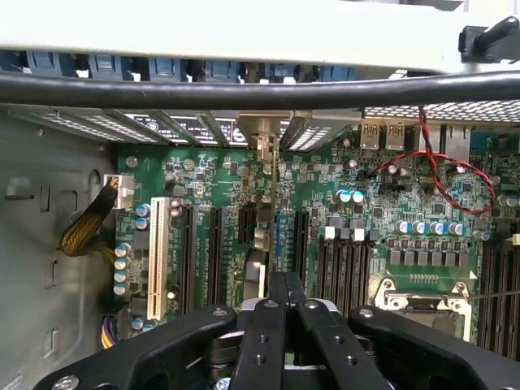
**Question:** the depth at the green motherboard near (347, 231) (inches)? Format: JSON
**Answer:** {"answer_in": 8.6}

